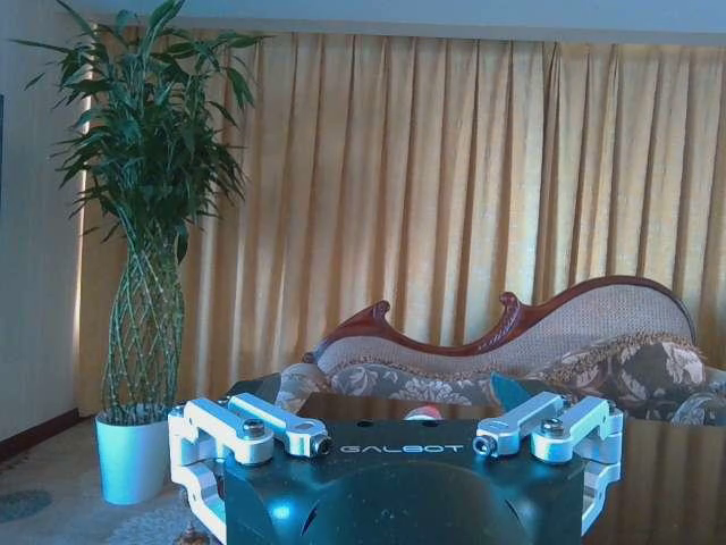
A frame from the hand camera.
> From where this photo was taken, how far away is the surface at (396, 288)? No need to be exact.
~2.57 m
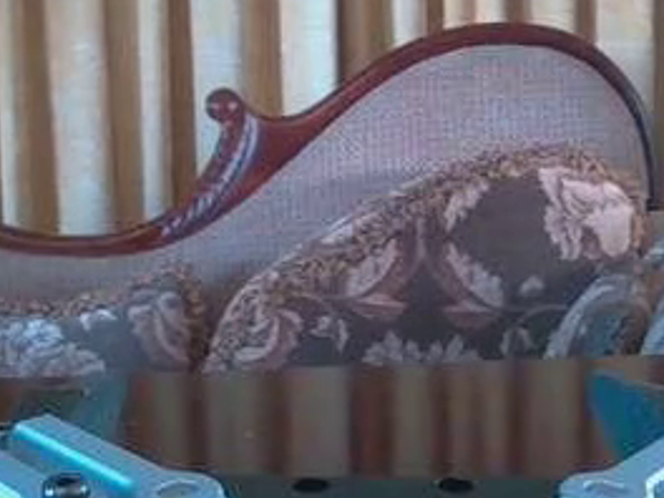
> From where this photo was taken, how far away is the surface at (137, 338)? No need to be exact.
~1.61 m
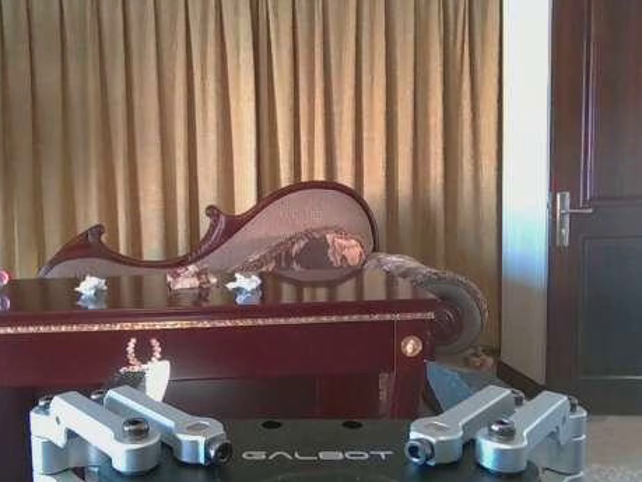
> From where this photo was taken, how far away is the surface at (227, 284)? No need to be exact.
~1.27 m
